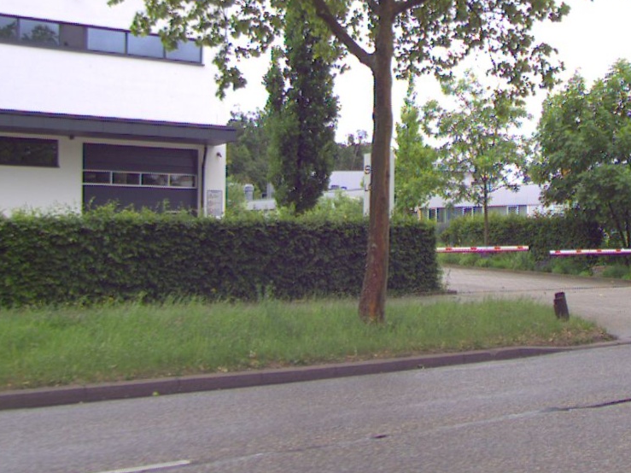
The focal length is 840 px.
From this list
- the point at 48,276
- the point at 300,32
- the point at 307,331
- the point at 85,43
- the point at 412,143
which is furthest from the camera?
the point at 412,143

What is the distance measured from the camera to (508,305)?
46.4 feet

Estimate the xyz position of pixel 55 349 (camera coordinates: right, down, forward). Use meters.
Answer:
(-2.94, 1.24, 9.72)

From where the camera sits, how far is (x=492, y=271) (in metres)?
24.7

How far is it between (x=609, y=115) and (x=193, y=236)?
50.0 feet

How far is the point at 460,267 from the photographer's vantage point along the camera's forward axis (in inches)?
1031

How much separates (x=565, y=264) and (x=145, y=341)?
745 inches

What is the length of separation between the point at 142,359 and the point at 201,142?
22.3 metres

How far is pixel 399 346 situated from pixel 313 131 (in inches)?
410

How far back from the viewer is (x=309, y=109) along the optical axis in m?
20.8

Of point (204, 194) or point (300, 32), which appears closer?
point (300, 32)

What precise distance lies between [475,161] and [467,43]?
545 inches

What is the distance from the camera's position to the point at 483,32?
14.4 metres

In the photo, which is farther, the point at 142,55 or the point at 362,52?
the point at 142,55

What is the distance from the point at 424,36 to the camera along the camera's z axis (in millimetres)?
15548

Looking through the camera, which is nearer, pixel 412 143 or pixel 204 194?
pixel 204 194

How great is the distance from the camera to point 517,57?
576 inches

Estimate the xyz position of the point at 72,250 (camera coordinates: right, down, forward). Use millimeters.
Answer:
(-4242, 231, 14904)

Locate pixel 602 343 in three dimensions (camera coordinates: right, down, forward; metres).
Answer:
(4.13, 1.47, 11.96)

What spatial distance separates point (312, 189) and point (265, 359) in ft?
36.1

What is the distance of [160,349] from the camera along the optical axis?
9.94 metres

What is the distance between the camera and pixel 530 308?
13.8 m

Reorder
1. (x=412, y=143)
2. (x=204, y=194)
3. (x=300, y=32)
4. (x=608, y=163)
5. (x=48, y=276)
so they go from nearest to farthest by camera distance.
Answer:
(x=48, y=276), (x=300, y=32), (x=608, y=163), (x=204, y=194), (x=412, y=143)
